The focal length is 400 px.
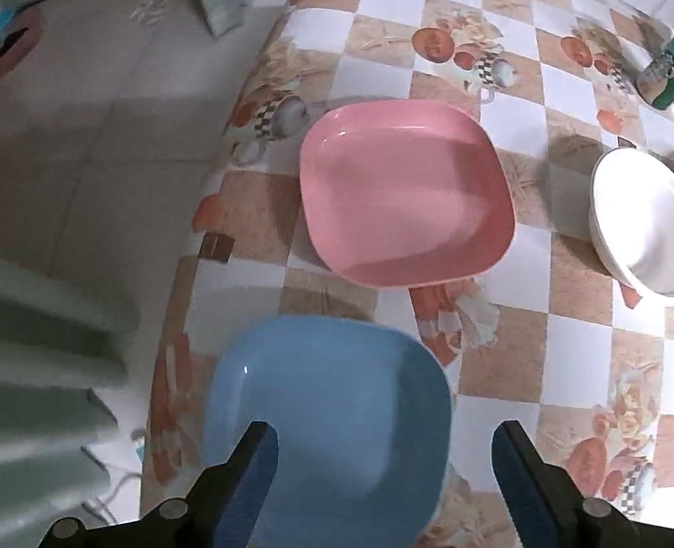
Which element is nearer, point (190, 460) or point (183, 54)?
point (190, 460)

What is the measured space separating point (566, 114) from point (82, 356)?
81.9 cm

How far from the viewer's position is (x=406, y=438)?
0.22 metres

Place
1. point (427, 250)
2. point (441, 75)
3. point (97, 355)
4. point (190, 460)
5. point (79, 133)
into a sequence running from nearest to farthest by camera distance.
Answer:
point (190, 460) < point (427, 250) < point (441, 75) < point (97, 355) < point (79, 133)

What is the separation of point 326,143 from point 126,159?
84.3cm

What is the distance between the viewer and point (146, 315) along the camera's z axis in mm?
785

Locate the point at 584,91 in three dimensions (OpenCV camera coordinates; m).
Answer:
(0.231, -0.189, 0.307)

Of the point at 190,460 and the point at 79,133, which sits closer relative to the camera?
the point at 190,460

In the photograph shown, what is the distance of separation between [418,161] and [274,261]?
12.4 centimetres

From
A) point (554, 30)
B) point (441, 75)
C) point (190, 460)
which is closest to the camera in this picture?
point (190, 460)

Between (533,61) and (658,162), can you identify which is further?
(533,61)

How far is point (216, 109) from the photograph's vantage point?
3.034ft

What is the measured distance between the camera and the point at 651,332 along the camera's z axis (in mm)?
244

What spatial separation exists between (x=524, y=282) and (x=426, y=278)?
74 mm

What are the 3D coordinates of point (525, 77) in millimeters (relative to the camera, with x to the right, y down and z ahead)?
(165, -188, 307)

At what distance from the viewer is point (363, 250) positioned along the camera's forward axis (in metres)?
0.26

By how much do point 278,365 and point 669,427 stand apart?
1.015 ft

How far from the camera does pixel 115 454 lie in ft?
2.32

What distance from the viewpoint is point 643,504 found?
206mm

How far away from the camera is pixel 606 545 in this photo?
45 millimetres

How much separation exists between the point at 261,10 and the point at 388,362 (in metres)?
1.23

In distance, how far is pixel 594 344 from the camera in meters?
0.24

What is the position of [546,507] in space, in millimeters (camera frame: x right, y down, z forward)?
(41, 45, 61)
